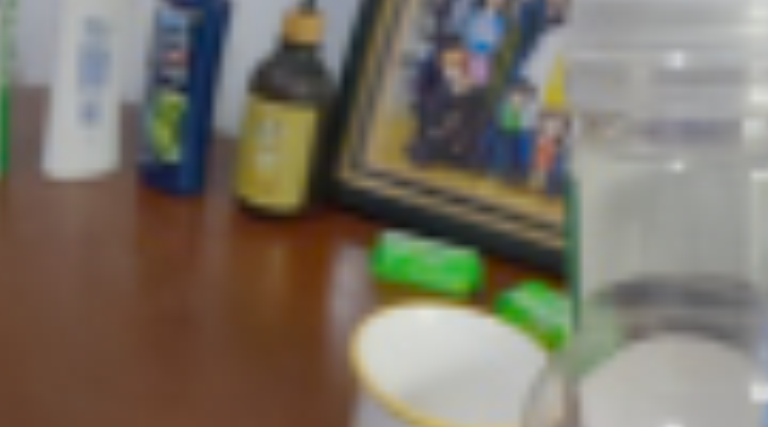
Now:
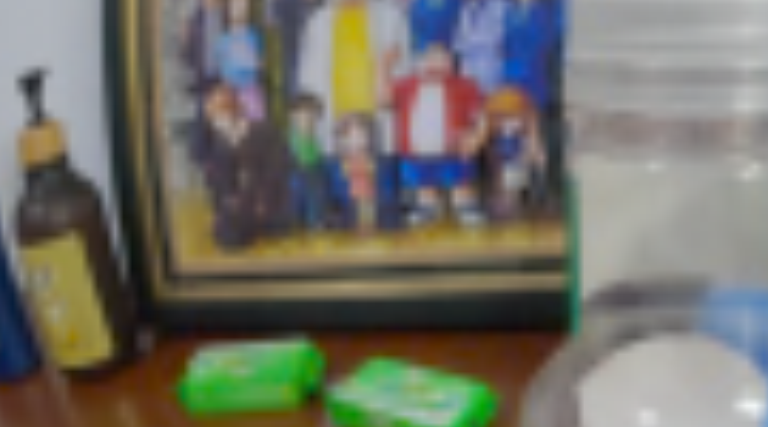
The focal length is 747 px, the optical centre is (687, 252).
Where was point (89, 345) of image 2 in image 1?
[282, 194]
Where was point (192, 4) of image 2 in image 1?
out of view
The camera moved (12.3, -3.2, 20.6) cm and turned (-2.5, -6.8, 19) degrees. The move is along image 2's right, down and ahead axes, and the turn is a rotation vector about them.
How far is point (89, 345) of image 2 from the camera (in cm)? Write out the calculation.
In image 1: (282, 194)
Lens distortion: too large to triangulate
Depth ≈ 35.6 cm
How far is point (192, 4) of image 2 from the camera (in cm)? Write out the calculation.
In image 1: out of view, so can't triangulate
Depth ≈ 38.3 cm
